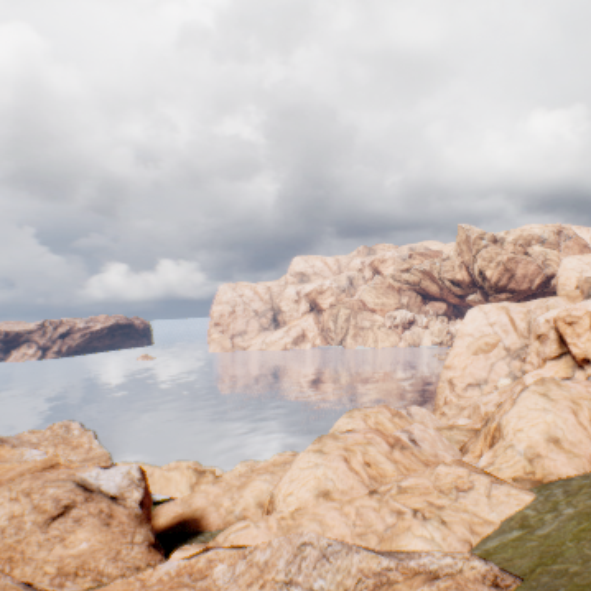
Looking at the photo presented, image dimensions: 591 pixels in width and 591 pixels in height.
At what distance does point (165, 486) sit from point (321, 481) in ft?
113

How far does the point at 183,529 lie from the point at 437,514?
83.5 feet

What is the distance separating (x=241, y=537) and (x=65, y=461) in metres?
25.2

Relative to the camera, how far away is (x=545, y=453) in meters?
32.1

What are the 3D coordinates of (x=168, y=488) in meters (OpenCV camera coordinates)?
(-13.01, 20.68, 62.20)

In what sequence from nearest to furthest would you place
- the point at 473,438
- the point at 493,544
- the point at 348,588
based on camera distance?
the point at 348,588
the point at 493,544
the point at 473,438

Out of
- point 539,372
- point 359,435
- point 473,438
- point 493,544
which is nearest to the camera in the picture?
point 493,544

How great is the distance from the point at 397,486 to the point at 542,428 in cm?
1194

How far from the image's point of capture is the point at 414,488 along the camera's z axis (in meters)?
27.8

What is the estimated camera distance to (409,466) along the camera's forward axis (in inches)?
1405

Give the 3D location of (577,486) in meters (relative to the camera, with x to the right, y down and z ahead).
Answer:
(14.60, 9.83, 26.30)

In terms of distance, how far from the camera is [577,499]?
80.1 feet

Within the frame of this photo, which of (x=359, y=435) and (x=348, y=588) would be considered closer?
(x=348, y=588)

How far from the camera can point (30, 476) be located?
39138mm

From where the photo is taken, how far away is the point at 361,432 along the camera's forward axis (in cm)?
3911

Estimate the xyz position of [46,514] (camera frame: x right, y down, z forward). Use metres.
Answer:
(-14.29, 12.83, 35.26)

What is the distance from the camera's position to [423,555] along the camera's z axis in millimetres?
19105

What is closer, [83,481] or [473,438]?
[83,481]

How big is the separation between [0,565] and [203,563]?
1676cm

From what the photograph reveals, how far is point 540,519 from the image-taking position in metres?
23.7

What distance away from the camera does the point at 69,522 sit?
34827 mm

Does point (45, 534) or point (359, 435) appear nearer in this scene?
point (45, 534)

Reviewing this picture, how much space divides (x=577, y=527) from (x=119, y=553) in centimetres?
2476
